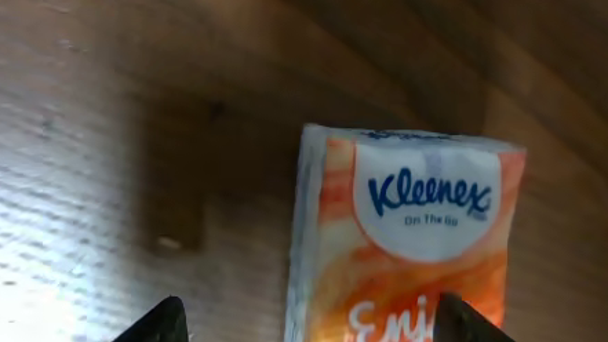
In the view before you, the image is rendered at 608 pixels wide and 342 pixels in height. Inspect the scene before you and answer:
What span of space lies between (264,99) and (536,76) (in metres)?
0.084

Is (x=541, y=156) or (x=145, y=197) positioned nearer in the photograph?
(x=145, y=197)

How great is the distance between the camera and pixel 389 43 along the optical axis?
0.392 ft

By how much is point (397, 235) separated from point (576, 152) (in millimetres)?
86

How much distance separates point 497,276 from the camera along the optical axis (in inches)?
4.28

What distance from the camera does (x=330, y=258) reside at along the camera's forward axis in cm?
9.6

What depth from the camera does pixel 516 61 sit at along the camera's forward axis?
13.2 cm

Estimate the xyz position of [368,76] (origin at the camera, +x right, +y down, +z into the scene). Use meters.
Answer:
(0.017, -0.025, 0.120)

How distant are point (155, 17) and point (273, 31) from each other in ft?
0.091

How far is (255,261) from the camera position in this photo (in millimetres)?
121

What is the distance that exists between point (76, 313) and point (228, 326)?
3.8cm

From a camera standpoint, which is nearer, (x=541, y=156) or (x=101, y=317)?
(x=101, y=317)

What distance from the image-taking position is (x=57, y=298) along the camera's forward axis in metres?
0.108

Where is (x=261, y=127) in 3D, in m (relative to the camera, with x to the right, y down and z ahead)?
(-0.011, -0.011, 0.114)

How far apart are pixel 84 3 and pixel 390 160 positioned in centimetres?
7.5

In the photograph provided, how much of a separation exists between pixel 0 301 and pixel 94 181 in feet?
0.117

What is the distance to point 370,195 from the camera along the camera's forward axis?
0.309ft

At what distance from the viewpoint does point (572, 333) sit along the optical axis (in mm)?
161

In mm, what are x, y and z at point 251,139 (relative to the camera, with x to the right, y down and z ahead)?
(-13, -8, 114)

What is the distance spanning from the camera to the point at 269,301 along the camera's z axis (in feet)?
0.407

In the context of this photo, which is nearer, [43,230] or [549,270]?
[43,230]
